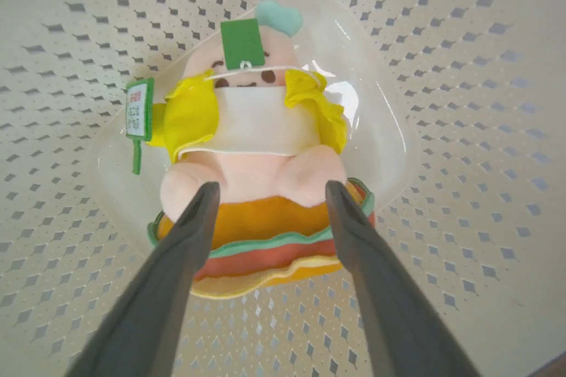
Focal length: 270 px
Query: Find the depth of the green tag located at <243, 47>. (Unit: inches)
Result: 6.1
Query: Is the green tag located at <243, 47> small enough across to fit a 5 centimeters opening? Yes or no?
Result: yes
